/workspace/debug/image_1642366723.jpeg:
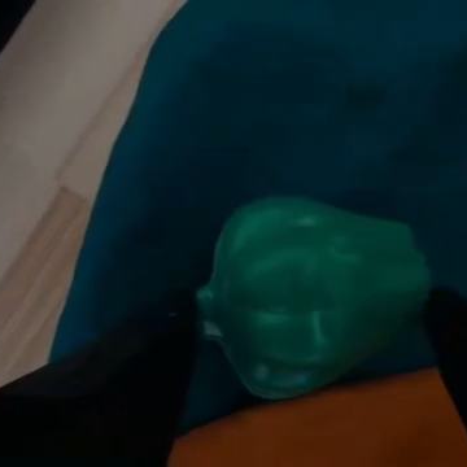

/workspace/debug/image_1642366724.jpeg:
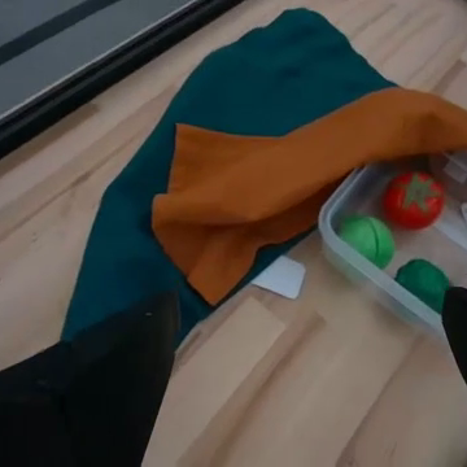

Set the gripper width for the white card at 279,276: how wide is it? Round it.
4 centimeters
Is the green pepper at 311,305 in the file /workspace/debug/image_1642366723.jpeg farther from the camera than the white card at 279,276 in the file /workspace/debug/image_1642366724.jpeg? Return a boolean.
false
